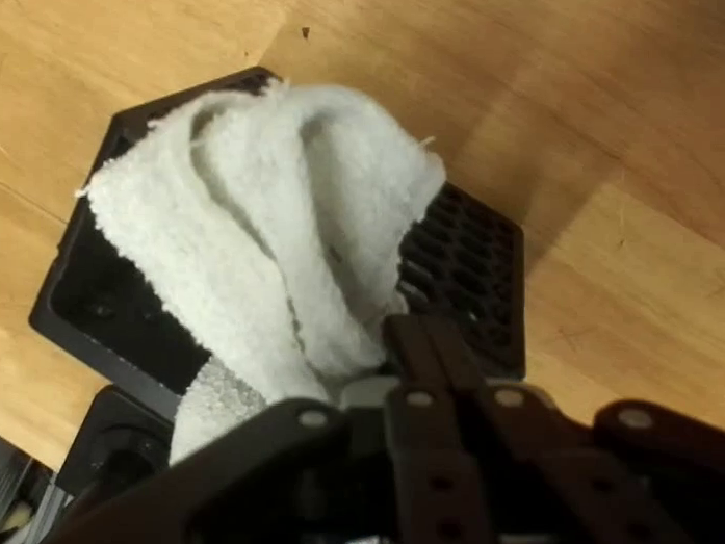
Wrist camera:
How far off is pixel x=568, y=261 from whoever took this picture (inches)?
13 inches

How far off is pixel x=584, y=461 from whoever took this picture (inches)?
4 inches

How far off is pixel x=527, y=409 from whoever took this picture (inches)?
5 inches

How far off is pixel x=336, y=47 from whoever took this picture (inches)?
13 inches

How far off is pixel x=27, y=94 from whoever took this picture (inches)?
14 inches

How far off is pixel x=459, y=316 from whoever took this picture (inches)?
9 inches

Any idea how far pixel x=568, y=261 is from pixel x=336, y=47 (inches)?
5 inches

